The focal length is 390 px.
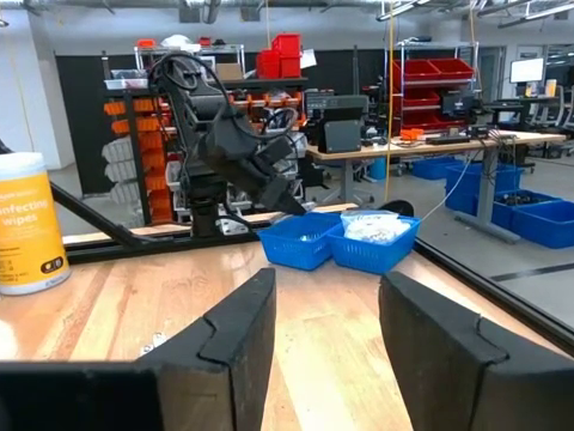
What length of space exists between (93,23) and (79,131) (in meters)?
1.57

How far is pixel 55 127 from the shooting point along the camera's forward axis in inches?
194.72

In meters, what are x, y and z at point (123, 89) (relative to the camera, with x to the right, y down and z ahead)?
(-1.051, -0.812, 2.488)

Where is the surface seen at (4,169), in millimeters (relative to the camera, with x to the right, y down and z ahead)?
(-416, -68, 565)

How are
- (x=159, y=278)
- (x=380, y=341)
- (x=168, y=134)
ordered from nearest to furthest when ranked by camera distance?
(x=380, y=341) < (x=159, y=278) < (x=168, y=134)

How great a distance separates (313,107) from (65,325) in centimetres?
224.0

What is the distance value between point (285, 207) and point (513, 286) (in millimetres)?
2038

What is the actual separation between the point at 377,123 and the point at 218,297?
2722 millimetres

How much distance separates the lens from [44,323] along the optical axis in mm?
520

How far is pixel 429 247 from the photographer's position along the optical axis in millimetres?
664

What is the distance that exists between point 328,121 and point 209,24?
3.43 metres

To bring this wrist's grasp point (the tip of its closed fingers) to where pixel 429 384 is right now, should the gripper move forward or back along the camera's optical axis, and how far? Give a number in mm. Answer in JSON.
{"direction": "back", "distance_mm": 34}

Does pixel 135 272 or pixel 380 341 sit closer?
pixel 380 341

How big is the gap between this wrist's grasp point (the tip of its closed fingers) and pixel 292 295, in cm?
46.6

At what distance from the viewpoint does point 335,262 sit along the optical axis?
0.66 m

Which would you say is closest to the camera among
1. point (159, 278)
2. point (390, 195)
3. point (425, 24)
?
point (159, 278)

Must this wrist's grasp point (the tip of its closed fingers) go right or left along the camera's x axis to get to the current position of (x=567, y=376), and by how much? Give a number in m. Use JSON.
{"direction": "right", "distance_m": 0.020}

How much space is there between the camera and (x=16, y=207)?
576 millimetres

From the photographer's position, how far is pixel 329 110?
244.9cm

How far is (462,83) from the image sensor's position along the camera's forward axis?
4427mm

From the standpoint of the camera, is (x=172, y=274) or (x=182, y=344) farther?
(x=172, y=274)

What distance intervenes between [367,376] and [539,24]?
6672 millimetres

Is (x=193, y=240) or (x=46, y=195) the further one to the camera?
(x=193, y=240)

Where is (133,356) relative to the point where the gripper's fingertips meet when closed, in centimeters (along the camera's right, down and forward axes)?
(-18.9, 14.3, 33.6)

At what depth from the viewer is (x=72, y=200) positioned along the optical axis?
0.70 m

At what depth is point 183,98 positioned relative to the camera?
2.082 ft

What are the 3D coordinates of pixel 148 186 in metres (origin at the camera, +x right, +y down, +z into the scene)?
(-0.954, -0.202, 2.673)
